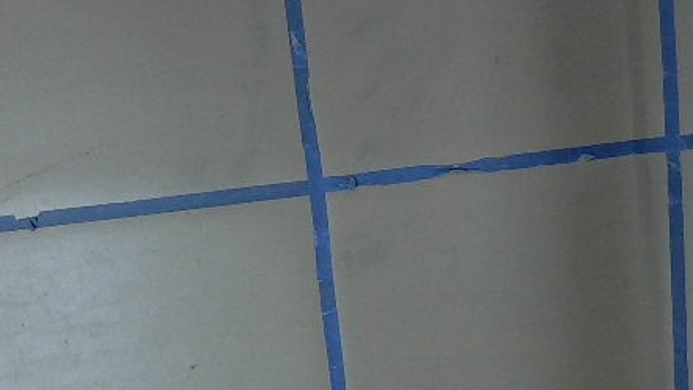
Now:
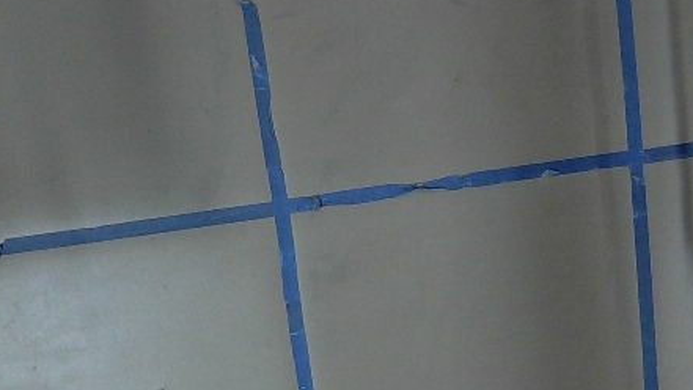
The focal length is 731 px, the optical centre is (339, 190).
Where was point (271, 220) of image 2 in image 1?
[306, 199]
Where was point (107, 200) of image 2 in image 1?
[143, 175]
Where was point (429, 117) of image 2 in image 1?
[467, 98]
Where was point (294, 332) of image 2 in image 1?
[326, 311]
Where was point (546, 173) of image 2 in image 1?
[582, 157]
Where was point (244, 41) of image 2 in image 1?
[284, 18]
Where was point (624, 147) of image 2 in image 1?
[661, 132]
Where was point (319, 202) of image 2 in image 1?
[355, 181]
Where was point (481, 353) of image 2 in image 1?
[512, 336]
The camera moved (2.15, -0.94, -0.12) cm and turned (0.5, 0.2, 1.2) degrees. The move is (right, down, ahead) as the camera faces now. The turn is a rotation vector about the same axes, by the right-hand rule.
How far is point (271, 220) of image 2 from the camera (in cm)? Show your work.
In image 1: (306, 199)
Lens distortion: small
Corrected for the turn = (306, 199) rotated by (-0.5, -0.2, -1.2) degrees = (304, 206)
Disparity in x = 304 − 271 = 33 px
Pixels from centre = 304 − 339 = -35 px
Depth = (focal length × move right − pixels from centre × move ahead) ÷ disparity = (731 × 2.15 − (-35) × (-0.12)) ÷ 33 = (1571.65 − 4.2) ÷ 33 = 1567.45 ÷ 33 = 47.5 cm
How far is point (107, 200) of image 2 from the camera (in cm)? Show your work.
In image 1: (143, 175)
Lens distortion: small
Corrected for the turn = (143, 175) rotated by (-0.5, -0.2, -1.2) degrees = (140, 186)
Disparity in x = 140 − 107 = 33 px
Pixels from centre = 140 − 339 = -199 px
Depth = (focal length × move right − pixels from centre × move ahead) ÷ disparity = (731 × 2.15 − (-199) × (-0.12)) ÷ 33 = (1571.65 − 23.88) ÷ 33 = 1547.77 ÷ 33 = 46.9 cm
